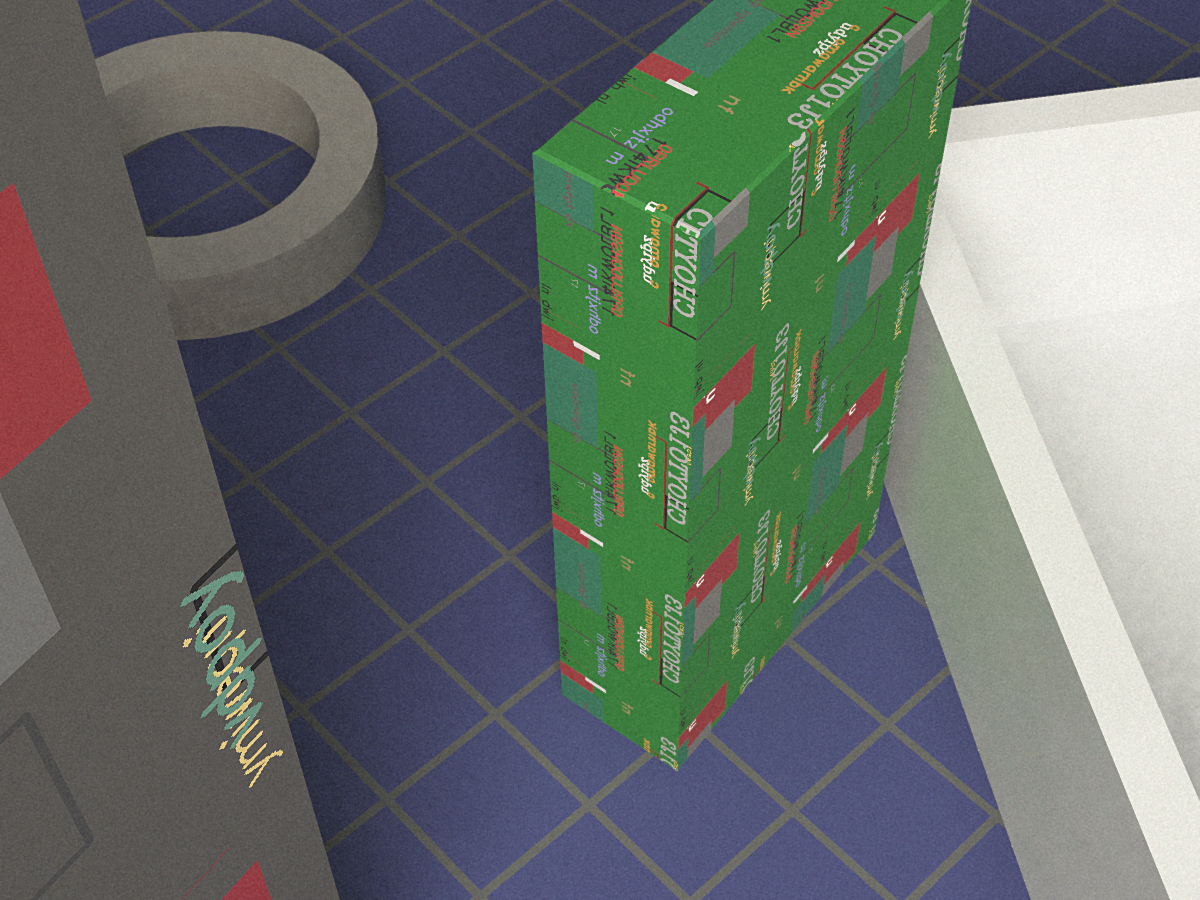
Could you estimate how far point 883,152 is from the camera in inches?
12.96

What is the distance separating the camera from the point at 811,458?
0.383 meters

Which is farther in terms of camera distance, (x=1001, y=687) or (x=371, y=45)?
(x=371, y=45)

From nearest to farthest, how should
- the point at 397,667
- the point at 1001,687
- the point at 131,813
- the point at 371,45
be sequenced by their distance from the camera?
the point at 131,813 → the point at 1001,687 → the point at 397,667 → the point at 371,45

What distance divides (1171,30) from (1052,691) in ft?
1.026

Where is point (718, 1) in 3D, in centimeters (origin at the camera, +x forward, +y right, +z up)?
(31.9, 2.1, 8.1)

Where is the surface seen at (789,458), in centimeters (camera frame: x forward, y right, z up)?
(37.1, 4.0, -0.2)

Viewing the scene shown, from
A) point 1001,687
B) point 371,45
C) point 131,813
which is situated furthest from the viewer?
point 371,45

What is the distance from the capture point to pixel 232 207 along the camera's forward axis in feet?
1.771

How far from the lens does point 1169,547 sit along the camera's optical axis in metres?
0.451

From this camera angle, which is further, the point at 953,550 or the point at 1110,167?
the point at 1110,167

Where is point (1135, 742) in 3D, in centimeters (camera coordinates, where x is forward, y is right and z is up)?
(33.4, 10.1, -5.5)

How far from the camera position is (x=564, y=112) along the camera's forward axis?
566mm

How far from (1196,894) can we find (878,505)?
0.500 ft

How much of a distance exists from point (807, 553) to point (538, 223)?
140 millimetres

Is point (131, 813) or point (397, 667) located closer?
point (131, 813)

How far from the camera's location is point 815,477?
1.287ft

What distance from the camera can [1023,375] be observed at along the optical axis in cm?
48.9

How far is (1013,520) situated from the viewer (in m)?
0.369

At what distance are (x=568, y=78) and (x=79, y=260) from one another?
42.1 centimetres

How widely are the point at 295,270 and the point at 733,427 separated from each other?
205 millimetres

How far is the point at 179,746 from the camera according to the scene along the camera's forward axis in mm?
229

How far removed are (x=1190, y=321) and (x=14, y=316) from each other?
0.402 meters
